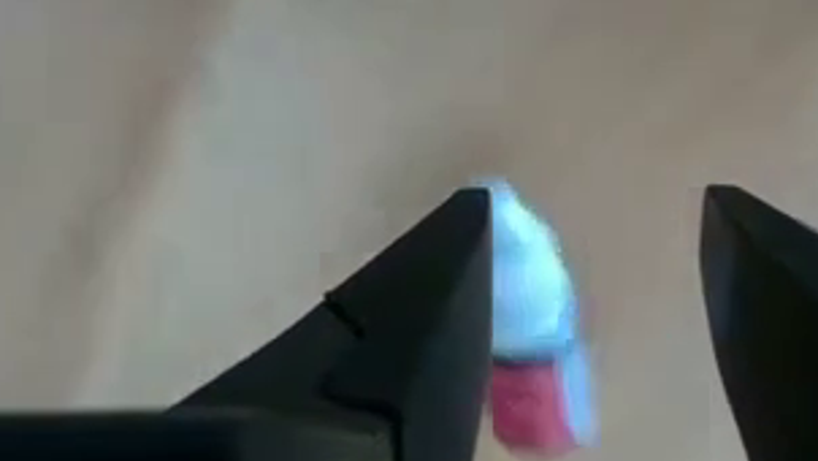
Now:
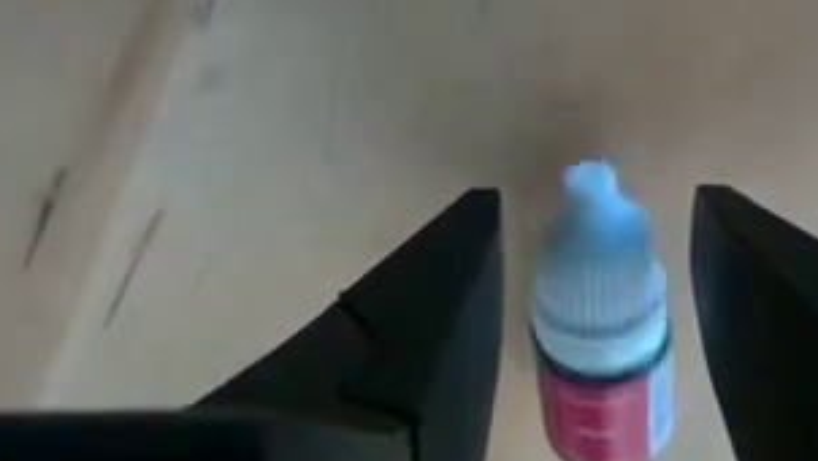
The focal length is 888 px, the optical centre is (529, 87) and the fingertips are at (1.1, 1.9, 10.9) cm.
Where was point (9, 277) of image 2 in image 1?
[53, 276]
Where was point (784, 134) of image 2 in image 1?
[645, 151]
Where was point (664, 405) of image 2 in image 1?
[580, 388]
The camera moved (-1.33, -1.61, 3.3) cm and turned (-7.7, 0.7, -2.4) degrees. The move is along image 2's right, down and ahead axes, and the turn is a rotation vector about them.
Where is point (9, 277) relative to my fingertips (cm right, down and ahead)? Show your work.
Match in image 1: (53, 276)
Lens distortion: small
Corrected for the turn = (53, 276) rotated by (7.7, -0.7, 2.4) degrees = (43, 135)
Shift in y = 135 - 277 = -142 px
Pixels from centre = 135 - 87 = 48 px
Depth = (focal length × move down - pixels from centre × move ahead) / shift = (888 × (-1.61) - 48 × 3.3) / (-142) = (-1429.68 - 158.4) / (-142) = -1588.08 / (-142) = 11.2 cm
Right of the camera = (x - centre x) × depth / focal length = (9 - 529) × 11.2 / 888 = -6.6 cm
Down from the camera = (y - centre y) × depth / focal length = (277 - 87) × 11.2 / 888 = 2.4 cm
Offset = (right, down, depth) - fingertips = (-6.6, 2.4, 11.2) - (1.1, 1.9, 10.9) = (-7.7, 0.5, 0.3) cm
Would closing now pinch that exact spot? no
